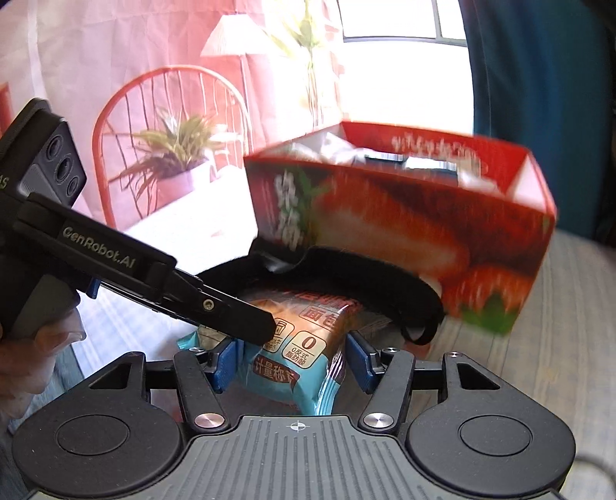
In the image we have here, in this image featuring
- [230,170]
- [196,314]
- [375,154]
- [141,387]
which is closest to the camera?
[141,387]

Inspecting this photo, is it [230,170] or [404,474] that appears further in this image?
[230,170]

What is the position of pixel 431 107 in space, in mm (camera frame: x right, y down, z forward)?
(928, -1106, 1581)

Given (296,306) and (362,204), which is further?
(362,204)

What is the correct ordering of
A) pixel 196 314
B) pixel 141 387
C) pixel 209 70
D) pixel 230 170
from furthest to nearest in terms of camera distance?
pixel 230 170, pixel 209 70, pixel 196 314, pixel 141 387

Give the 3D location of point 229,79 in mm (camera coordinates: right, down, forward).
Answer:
(-161, -467, 579)

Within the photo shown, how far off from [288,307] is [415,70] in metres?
2.053

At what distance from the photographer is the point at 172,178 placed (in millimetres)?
580

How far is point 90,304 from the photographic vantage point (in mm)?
333

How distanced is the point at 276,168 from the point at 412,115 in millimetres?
1886

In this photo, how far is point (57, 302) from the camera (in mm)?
109

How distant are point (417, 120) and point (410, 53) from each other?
1.642 feet

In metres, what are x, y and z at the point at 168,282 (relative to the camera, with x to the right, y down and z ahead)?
(-0.054, 0.006, 0.114)

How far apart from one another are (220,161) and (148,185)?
197 mm

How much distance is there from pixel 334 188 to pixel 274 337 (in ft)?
0.523

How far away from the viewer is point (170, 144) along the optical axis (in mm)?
543

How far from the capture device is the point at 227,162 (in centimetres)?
68.0

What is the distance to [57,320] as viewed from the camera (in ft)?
0.370

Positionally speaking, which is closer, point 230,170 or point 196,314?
point 196,314

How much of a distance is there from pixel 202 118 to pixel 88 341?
0.531 m

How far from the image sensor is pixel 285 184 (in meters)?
0.283

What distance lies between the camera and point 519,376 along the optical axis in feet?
0.586

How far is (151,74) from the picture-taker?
1.424ft
